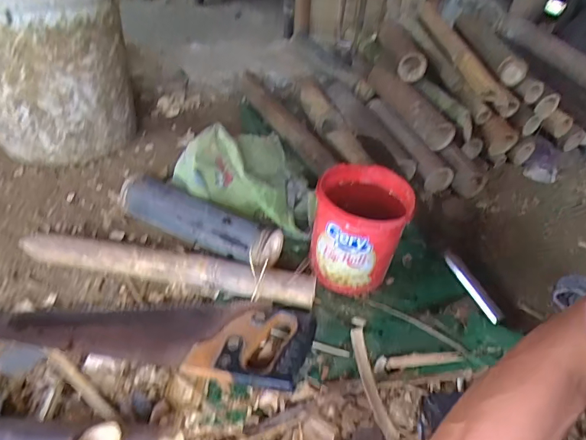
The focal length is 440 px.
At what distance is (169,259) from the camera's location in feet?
2.13

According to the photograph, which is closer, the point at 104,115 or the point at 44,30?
the point at 44,30

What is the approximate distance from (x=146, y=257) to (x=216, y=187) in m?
0.18

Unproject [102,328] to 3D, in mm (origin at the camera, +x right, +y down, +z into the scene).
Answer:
(-254, 145, 597)

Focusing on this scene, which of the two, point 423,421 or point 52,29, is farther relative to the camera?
point 52,29

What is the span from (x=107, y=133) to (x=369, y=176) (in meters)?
0.51

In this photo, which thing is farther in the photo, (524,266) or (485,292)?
(524,266)

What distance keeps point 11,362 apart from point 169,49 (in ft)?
2.92

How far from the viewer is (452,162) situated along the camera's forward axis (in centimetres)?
90.3

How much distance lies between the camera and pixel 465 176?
89.6 centimetres

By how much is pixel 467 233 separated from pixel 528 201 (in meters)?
0.23

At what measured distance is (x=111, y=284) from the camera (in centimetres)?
66.2

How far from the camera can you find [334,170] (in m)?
0.70

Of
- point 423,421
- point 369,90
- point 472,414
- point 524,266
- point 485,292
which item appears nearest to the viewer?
point 472,414

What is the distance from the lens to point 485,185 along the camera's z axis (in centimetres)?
90.8

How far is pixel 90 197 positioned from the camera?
2.627 feet

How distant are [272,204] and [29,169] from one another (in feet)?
1.56

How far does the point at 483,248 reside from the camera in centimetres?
77.7

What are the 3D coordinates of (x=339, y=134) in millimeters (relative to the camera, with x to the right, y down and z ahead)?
(99, -181, 936)

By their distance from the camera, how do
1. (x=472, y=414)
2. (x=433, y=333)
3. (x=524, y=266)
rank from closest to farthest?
(x=472, y=414) → (x=433, y=333) → (x=524, y=266)

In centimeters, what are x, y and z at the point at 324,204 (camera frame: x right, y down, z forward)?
(4.4, -2.2, 62.1)

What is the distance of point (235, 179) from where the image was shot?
2.493 ft

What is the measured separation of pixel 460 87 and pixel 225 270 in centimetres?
68.4
